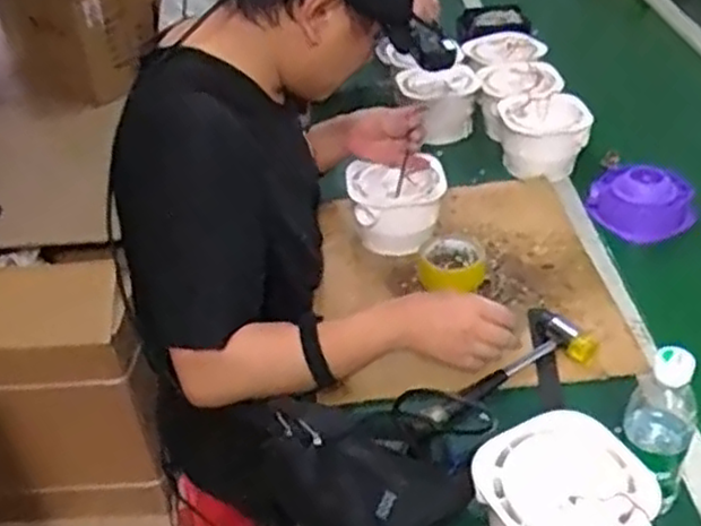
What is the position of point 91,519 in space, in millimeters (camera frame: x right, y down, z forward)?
(-527, 522, 1600)

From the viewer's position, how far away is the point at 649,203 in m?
1.133

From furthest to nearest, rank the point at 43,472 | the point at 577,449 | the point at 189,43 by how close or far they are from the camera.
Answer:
the point at 43,472, the point at 189,43, the point at 577,449

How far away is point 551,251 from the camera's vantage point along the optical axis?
3.568 ft

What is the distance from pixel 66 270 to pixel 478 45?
82.7 cm

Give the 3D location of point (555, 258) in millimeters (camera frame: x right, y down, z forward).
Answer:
(278, -6, 1077)

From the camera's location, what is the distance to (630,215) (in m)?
1.138

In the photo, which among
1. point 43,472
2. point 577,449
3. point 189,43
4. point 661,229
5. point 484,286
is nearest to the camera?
point 577,449

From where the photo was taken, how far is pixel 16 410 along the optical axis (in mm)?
1462

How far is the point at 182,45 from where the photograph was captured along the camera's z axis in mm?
844

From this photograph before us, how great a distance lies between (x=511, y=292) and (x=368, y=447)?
362 mm

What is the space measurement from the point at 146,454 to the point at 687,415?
3.673ft

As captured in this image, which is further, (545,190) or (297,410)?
(545,190)

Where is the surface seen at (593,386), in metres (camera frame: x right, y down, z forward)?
(0.277, 0.141, 0.902)

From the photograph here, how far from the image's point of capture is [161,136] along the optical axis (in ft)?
3.149

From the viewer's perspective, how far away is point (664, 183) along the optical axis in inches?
44.39

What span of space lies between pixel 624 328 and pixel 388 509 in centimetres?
40.6

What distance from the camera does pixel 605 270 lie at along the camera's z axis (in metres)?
1.037

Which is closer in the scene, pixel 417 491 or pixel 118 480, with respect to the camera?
pixel 417 491

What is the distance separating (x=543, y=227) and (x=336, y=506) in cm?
54.9

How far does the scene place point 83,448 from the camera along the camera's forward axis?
153.6cm

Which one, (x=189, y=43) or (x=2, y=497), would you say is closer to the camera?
(x=189, y=43)

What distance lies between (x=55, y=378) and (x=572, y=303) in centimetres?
91.7
